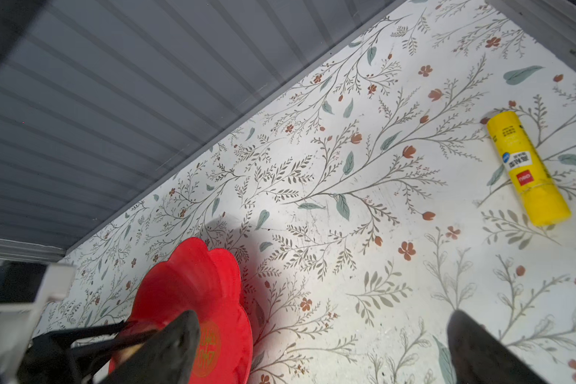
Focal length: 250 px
Q1. From which side should air be blown at the red scalloped fruit bowl @ 188,284 to move it toward the photo's middle, right or left?
A1. left

Q2. Fill the blank with right or left so the sentence is correct for the camera view: 'The gripper is not to the ___ of the yellow tube.'
A2. right

